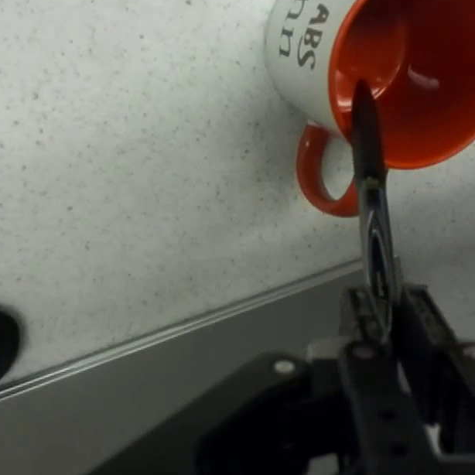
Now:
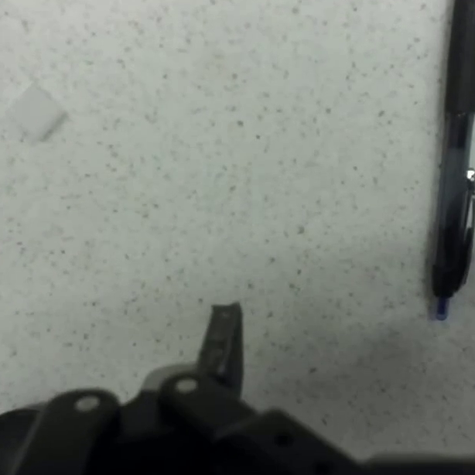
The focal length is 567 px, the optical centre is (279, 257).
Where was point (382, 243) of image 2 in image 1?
[107, 101]
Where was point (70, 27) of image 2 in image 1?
out of view
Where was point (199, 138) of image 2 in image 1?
out of view
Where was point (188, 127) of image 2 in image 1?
out of view
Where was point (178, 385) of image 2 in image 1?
on the gripper
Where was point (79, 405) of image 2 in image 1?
on the gripper
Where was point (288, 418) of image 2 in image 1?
on the gripper
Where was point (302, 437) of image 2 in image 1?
on the gripper
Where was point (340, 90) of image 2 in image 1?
out of view
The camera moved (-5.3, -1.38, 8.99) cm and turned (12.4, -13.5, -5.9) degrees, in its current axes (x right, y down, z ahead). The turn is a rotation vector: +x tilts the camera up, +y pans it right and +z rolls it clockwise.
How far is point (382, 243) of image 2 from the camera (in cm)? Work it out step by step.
In image 1: (107, 101)
Lens distortion: small
Corrected for the turn = (107, 101) rotated by (-12.4, 13.5, 5.9) degrees = (259, 222)
Shift in x = 259 − 382 = -123 px
Pixels from centre = 259 − 279 = -20 px
Depth = (focal length × move right − pixels from centre × move ahead) / shift = (567 × (-5.3) − (-20) × 8.99) / (-123) = (-3005.1 − (-179.8)) / (-123) = -2825.3 / (-123) = 23.0 cm
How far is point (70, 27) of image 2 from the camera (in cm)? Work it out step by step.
In image 1: out of view, so can't triangulate
Estimated depth ≈ 20.8 cm
